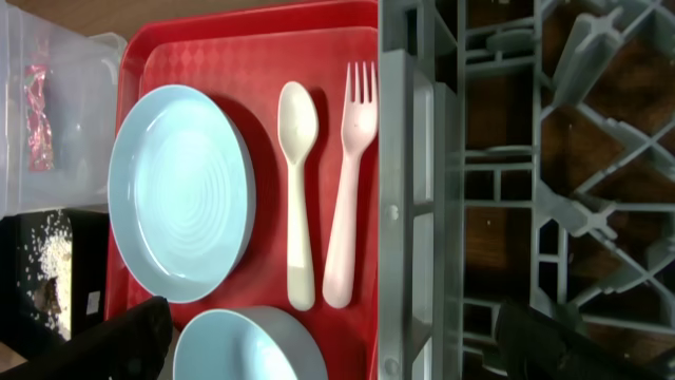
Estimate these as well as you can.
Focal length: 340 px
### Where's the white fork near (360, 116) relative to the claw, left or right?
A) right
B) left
A

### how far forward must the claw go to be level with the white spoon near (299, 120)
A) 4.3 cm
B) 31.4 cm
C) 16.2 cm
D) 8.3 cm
C

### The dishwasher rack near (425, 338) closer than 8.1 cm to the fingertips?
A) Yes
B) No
A

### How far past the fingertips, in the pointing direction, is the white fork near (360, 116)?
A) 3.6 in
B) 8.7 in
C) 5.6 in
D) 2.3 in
C

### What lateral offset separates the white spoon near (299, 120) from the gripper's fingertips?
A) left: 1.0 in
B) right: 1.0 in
A

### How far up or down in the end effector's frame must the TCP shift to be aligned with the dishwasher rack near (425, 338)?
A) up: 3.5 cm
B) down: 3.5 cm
B

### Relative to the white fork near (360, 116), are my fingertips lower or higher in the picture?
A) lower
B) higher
A

